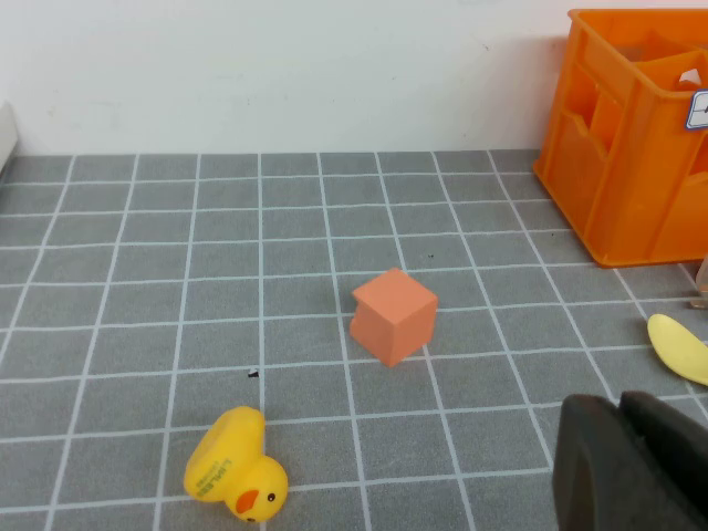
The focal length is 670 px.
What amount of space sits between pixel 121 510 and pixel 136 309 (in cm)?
13.8

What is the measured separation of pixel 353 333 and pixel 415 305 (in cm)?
4.7

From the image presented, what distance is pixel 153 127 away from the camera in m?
0.542

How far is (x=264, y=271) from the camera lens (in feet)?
1.474

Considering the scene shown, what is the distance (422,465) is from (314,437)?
57 mm

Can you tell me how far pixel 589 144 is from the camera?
46.2 cm

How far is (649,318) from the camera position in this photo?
430 mm

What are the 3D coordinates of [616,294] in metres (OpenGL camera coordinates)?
(0.177, -0.013, -0.447)

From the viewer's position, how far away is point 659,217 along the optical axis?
438 mm

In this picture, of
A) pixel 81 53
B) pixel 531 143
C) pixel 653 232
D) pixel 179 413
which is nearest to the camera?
pixel 179 413

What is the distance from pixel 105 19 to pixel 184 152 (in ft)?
0.382

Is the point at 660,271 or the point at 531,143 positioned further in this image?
the point at 531,143

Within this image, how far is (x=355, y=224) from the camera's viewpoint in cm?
49.5

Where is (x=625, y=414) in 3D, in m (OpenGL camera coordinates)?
(0.041, -0.021, -0.101)

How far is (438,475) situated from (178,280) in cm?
21.1

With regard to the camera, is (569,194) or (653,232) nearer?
(653,232)

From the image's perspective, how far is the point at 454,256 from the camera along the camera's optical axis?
47.0cm

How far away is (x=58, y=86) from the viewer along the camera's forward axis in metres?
0.512

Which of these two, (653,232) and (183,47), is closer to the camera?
(653,232)

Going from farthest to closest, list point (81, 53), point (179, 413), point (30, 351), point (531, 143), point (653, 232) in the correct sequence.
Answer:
point (531, 143) → point (81, 53) → point (653, 232) → point (30, 351) → point (179, 413)

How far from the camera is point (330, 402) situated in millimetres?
368

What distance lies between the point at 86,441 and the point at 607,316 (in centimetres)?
31.6

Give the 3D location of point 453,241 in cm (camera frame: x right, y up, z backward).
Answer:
(7.5, 2.4, -48.3)
